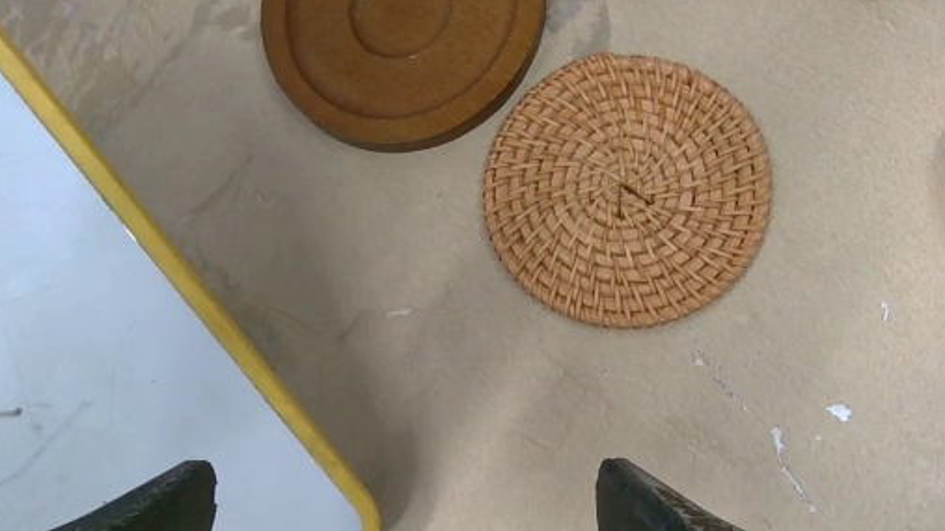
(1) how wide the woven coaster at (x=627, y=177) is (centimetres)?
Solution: 9.9
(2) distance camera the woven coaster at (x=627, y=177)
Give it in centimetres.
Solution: 25.5
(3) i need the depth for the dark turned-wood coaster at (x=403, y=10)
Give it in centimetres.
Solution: 27.5
